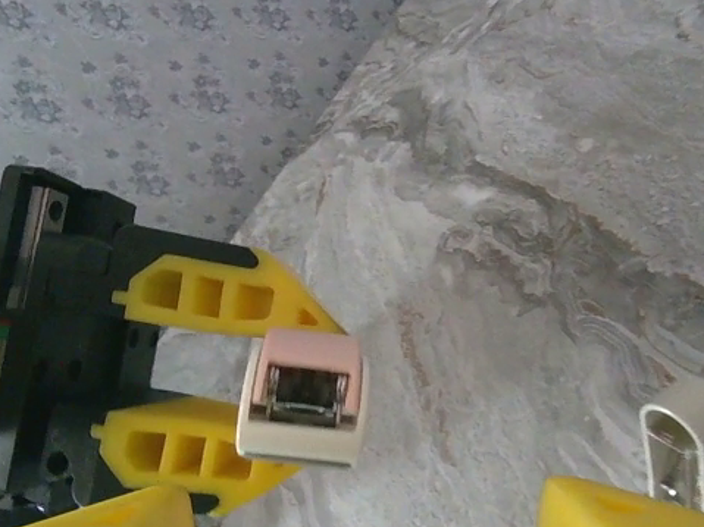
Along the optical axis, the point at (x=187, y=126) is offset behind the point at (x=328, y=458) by 52.4cm.
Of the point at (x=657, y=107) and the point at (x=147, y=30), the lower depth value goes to the point at (x=657, y=107).
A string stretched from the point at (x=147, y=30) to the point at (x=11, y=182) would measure 50.3cm.
